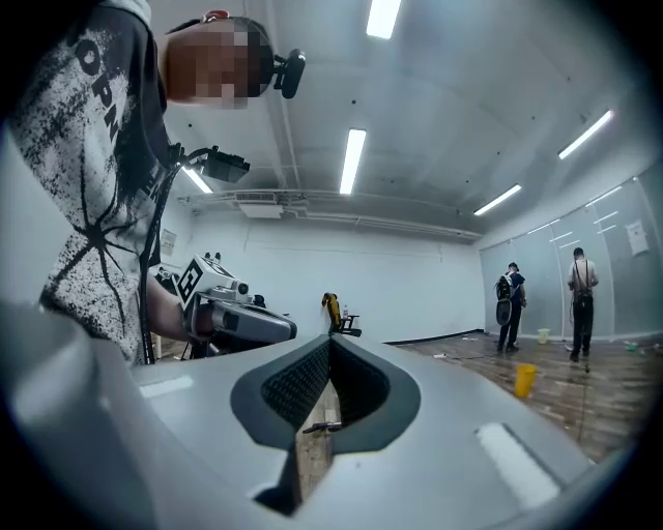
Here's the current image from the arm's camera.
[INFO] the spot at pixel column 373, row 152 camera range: 2601mm.
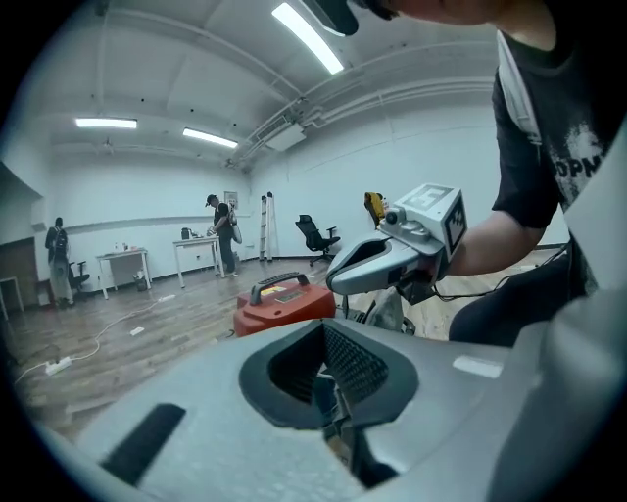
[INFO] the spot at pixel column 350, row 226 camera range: 2993mm.
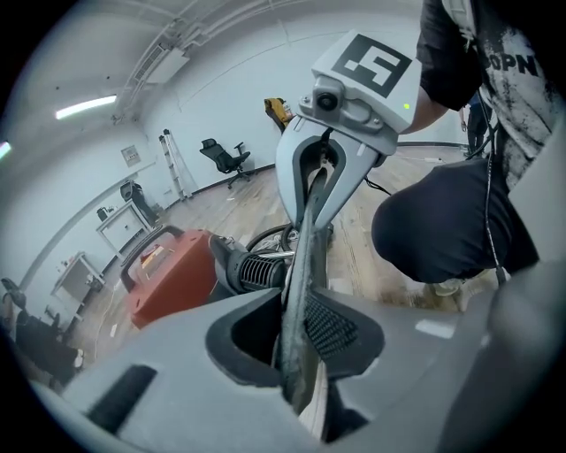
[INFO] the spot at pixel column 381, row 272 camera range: 474mm.
